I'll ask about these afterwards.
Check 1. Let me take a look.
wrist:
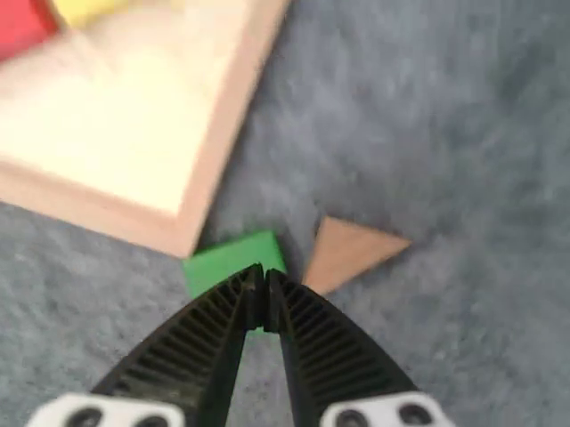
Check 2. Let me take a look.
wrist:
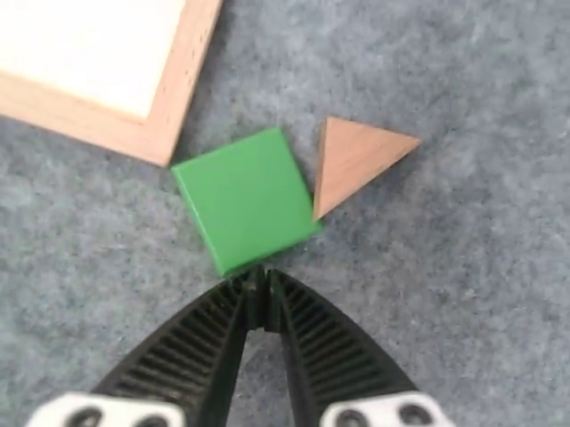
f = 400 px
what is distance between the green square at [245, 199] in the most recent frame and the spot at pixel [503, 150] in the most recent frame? Roughly 0.097 m.
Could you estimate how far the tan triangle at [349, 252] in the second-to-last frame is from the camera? Roughly 0.148 m.
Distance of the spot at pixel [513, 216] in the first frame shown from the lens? Roughly 0.155 m.
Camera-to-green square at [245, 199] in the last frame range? Roughly 0.120 m.
